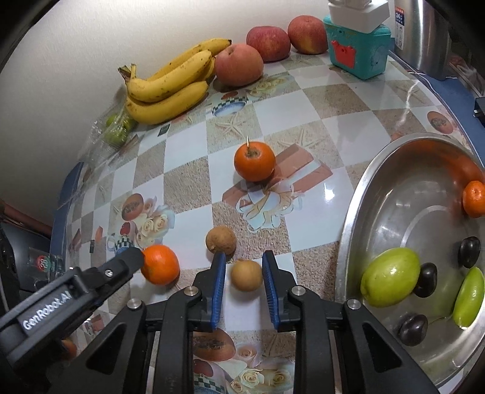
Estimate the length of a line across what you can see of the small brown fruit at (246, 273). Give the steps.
True size ~ 2.5 cm
Opposite edges: (246, 259), (246, 292)
Size in pixels = 292 - 259 = 33 px
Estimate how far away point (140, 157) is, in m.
0.257
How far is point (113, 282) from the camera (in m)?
0.094
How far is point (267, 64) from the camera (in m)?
0.237
